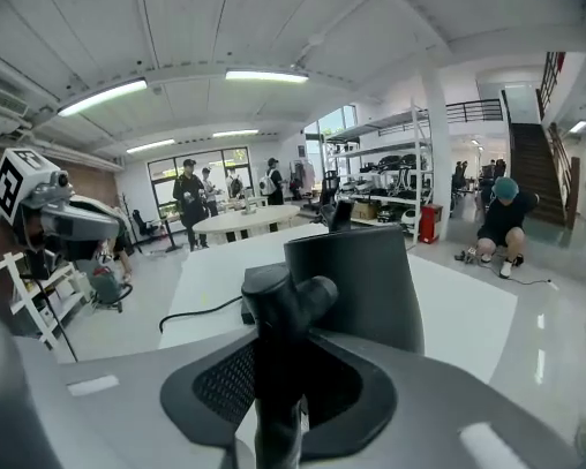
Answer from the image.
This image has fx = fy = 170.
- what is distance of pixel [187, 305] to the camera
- Approximately 12.8 inches
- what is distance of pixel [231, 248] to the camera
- Approximately 26.4 inches
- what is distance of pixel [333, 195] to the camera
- Approximately 127.1 inches
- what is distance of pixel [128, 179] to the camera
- Approximately 153.7 inches
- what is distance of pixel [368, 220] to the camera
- Approximately 117.7 inches
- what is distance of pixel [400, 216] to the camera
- Approximately 102.1 inches
